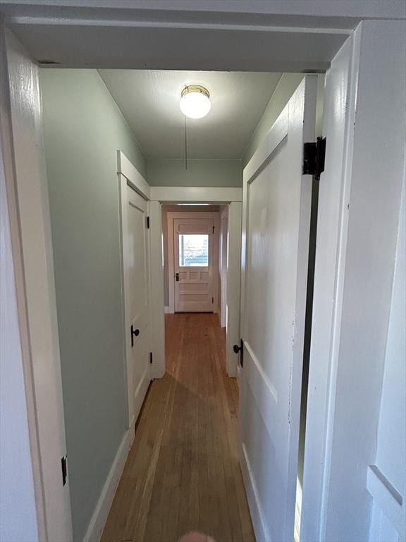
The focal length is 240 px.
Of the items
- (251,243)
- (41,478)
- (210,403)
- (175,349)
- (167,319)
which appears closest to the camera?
(41,478)

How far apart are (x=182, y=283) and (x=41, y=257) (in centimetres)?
461

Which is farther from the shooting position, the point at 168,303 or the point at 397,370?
the point at 168,303

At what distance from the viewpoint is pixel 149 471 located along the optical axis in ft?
5.22

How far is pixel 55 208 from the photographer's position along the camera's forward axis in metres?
0.87

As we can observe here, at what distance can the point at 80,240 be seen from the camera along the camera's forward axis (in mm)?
1052

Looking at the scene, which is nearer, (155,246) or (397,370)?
(397,370)

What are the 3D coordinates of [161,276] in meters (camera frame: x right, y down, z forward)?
(-0.44, 0.06, 2.56)

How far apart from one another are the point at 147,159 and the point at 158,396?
2.38 metres

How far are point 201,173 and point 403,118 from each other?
6.94 feet

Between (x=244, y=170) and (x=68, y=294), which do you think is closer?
(x=68, y=294)

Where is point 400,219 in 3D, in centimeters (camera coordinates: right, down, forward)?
(42, -11, 50)

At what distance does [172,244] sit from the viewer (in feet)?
16.5

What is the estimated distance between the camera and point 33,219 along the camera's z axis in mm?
546

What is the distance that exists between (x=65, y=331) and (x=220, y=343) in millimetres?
2997

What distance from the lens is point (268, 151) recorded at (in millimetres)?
949

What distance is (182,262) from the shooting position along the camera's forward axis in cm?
512

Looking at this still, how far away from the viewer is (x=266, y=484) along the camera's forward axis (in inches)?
40.3

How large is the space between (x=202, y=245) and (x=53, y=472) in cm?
462

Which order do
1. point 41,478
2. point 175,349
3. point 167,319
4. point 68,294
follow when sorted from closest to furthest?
point 41,478
point 68,294
point 175,349
point 167,319

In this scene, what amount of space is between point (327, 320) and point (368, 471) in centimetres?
37

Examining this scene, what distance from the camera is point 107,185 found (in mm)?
1389

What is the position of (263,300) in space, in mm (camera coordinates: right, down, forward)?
(262, 129, 1019)
